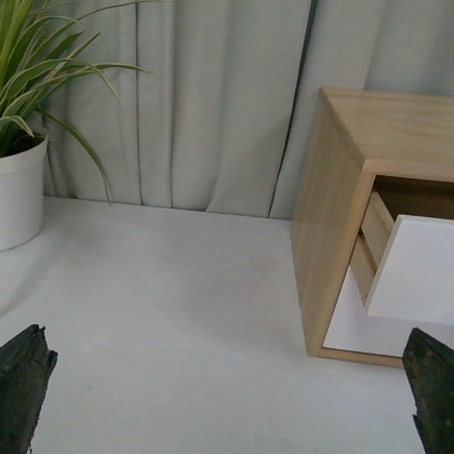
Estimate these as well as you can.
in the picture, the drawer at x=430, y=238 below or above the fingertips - Above
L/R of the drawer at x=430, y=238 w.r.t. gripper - Right
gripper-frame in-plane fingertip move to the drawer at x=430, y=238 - 0.146 m to the right, 0.055 m down
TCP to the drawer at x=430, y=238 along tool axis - 0.160 m
